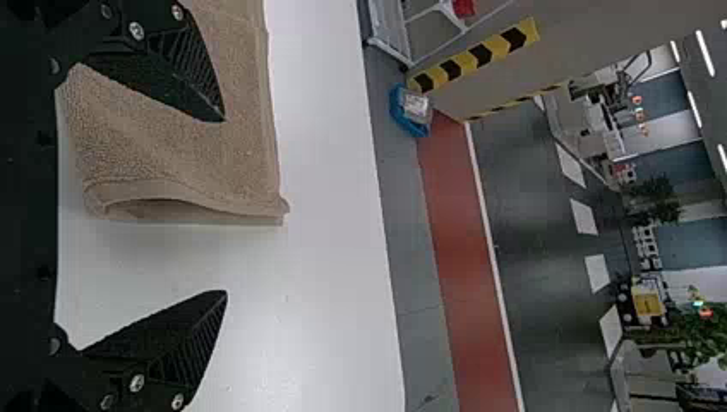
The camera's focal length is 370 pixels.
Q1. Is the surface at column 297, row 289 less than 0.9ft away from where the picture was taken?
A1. No.

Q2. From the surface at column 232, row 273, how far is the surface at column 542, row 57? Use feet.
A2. About 7.7ft.

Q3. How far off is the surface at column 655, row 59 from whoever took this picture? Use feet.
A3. About 36.0ft.

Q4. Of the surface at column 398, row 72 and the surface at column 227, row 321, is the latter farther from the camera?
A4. No.

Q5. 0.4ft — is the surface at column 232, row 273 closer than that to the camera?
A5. No.

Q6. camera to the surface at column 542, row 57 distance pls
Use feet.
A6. About 7.1ft.

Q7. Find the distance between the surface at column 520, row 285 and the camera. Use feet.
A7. About 10.6ft.

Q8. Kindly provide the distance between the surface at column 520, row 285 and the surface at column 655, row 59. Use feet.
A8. About 38.4ft.

